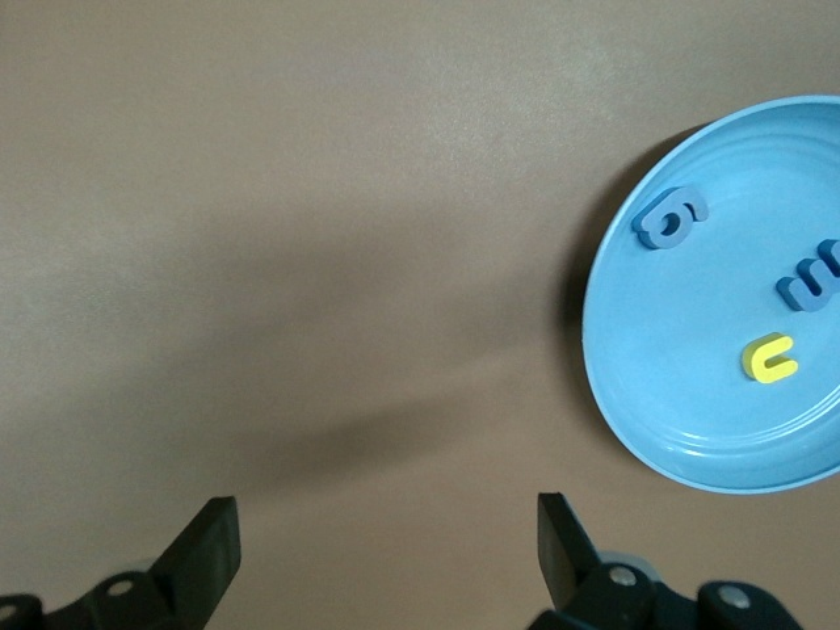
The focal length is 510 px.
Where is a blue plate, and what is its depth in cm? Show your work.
Position in the image: (670, 394)
Endpoints: (710, 124), (710, 490)
Size in pixels = 490 - 124 = 366 px
Actual size ~ 18.3 cm
Depth = focal length * actual size / size in pixels = 510 * 18.3 / 366 = 25.5 cm
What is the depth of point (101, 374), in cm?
25.4
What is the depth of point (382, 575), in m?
0.292
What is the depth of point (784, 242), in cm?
25.8
